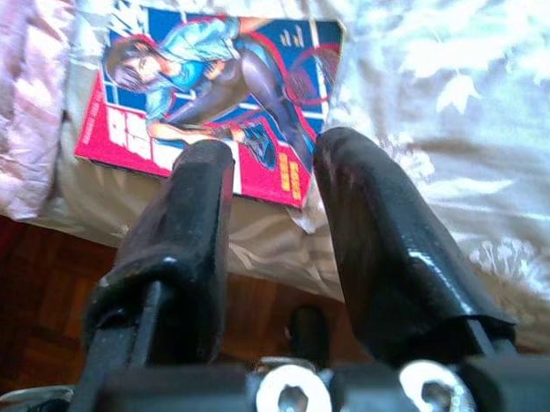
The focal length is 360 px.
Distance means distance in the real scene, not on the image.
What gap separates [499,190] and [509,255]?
4.9cm

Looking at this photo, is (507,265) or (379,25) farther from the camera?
(379,25)

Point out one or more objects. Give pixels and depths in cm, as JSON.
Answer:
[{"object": "comic book", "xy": [211, 91], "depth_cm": 29.9}]

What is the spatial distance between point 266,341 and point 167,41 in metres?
0.577

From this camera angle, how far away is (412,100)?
0.284 meters

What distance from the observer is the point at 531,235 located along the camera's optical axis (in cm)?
26.1

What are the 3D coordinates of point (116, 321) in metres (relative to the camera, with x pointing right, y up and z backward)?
(-0.030, -0.022, -0.066)

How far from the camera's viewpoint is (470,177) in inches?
10.66

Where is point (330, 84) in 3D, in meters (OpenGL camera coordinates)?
(0.043, 0.095, -0.277)

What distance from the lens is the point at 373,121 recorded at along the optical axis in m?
0.287

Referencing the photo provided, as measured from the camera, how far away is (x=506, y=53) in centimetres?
28.0

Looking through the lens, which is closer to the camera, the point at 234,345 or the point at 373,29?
the point at 373,29

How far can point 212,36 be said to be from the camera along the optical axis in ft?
0.998

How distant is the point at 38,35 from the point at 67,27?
2.6 centimetres

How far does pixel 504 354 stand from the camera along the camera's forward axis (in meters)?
0.062

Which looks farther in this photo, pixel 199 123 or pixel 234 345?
pixel 234 345

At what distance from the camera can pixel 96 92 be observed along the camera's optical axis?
31.5 cm

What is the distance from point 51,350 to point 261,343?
50.5 centimetres
